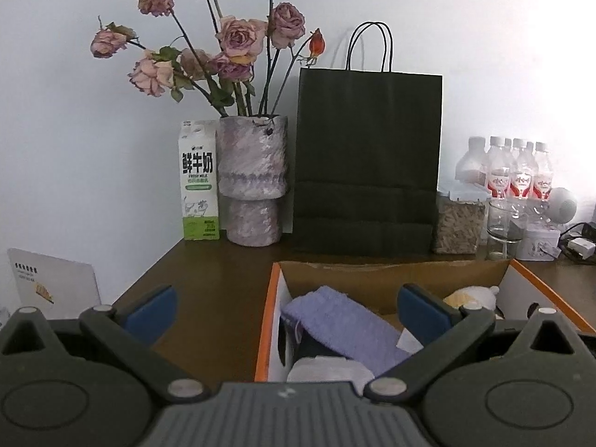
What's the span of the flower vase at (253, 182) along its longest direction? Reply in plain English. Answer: The object referred to as the flower vase at (253, 182) is roughly 0.240 m long.
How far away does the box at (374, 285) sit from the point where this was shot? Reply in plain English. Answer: The box at (374, 285) sits 0.418 m from the camera.
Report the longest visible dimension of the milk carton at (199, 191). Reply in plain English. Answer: At its longest, the milk carton at (199, 191) measures roughly 0.233 m.
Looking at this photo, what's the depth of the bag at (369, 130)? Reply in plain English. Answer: The camera's distance to the bag at (369, 130) comes out to 0.571 m.
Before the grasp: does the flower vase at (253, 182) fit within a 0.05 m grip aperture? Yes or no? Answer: no
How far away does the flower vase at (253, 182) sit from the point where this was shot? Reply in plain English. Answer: In camera coordinates, the flower vase at (253, 182) has a depth of 0.607 m.
